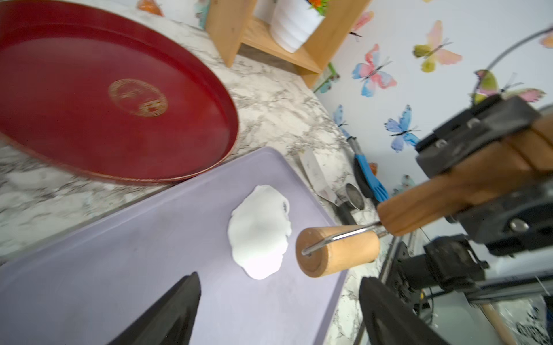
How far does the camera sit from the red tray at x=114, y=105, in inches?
The camera is 10.2 in from the red tray at x=114, y=105.

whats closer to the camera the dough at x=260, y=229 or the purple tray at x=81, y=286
The closer one is the purple tray.

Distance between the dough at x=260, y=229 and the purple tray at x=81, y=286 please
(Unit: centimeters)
approx 19.2 cm

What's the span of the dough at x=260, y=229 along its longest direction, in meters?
My estimate is 0.144 m.

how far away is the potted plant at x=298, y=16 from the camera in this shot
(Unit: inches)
I'd say 19.1 in.

